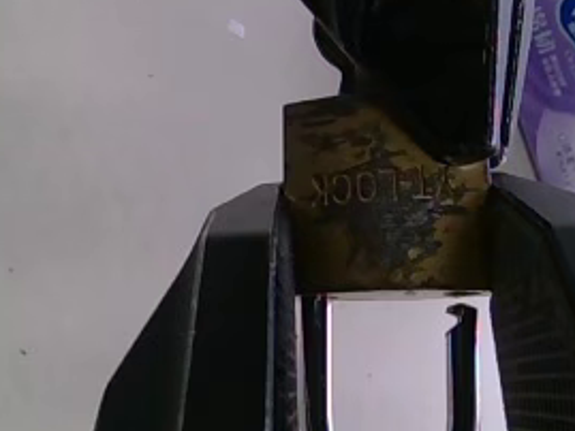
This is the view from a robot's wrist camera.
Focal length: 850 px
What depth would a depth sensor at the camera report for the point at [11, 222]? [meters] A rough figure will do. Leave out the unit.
0.18
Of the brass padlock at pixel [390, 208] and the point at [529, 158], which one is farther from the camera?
point at [529, 158]
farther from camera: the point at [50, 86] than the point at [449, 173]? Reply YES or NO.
YES
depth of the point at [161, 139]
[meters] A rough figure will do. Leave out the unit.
0.22
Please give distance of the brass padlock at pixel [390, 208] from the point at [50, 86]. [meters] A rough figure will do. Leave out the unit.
0.13
